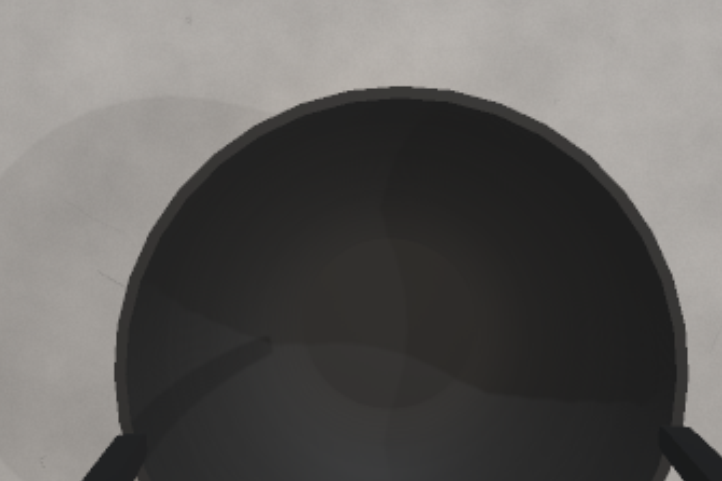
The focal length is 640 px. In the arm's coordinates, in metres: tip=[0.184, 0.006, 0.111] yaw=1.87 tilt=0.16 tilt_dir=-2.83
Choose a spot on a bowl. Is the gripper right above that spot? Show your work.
Bowl: pixel (401, 369)
Going straight down, the gripper lands at: (385, 339)
Offset right in the picture: about 0.005 m
Offset up in the picture: about -0.010 m
Picture right, in the arm's axes = (cos(yaw), sin(yaw)) = (cos(1.87), sin(1.87)) = (-0.295, 0.956)
Picture up, in the arm's axes = (-sin(yaw), cos(yaw)) = (-0.956, -0.295)
Move = offset right * picture right + offset up * picture up = 0.005 * (-0.295, 0.956) + (-0.010) * (-0.956, -0.295) = (0.008, 0.008) m
New position = tip + move = (0.184, 0.006) + (0.008, 0.008) = (0.192, 0.014) m
Distance to move = sqrt(0.008^2 + 0.008^2) = 0.011 m
Lined up (within 0.02 m)? 0.011 < 0.02, so yes
